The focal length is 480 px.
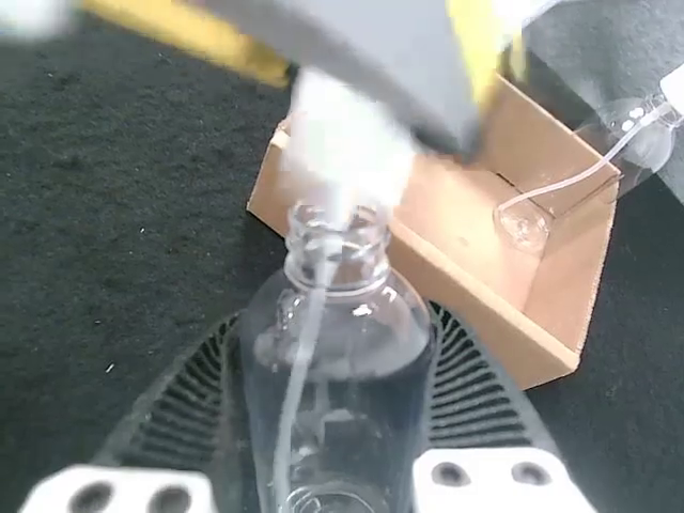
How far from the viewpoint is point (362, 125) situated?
0.266 feet

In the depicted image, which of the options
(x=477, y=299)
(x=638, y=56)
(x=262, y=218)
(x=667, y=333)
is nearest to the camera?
(x=477, y=299)

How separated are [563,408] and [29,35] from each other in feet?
1.057

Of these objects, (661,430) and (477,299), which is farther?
(661,430)

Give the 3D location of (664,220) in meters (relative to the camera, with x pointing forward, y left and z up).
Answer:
(0.373, -0.252, 0.023)

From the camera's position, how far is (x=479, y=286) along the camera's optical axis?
7.82 inches

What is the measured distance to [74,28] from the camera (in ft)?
0.823

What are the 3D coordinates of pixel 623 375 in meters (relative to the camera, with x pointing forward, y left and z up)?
(0.271, -0.160, -0.069)

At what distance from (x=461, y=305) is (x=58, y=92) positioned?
208 mm

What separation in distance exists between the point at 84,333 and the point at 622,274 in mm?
313

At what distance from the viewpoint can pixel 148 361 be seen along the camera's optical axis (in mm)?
182

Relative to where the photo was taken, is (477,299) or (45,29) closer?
(477,299)

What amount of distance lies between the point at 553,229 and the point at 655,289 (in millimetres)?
88

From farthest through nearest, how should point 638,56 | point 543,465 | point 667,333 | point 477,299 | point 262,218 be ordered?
point 638,56 > point 667,333 > point 262,218 > point 477,299 > point 543,465

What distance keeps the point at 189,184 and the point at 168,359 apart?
8.5cm

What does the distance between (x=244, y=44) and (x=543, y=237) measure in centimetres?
26.6

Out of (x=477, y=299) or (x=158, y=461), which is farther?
(x=477, y=299)

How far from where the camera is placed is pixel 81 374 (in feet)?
0.564

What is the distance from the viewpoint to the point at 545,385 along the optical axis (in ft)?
0.809

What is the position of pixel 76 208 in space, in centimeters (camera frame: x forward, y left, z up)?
(20.2, 10.8, 1.7)

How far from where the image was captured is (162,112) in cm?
24.4

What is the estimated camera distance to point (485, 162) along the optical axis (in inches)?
12.46

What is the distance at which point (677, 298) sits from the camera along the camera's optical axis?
12.89 inches
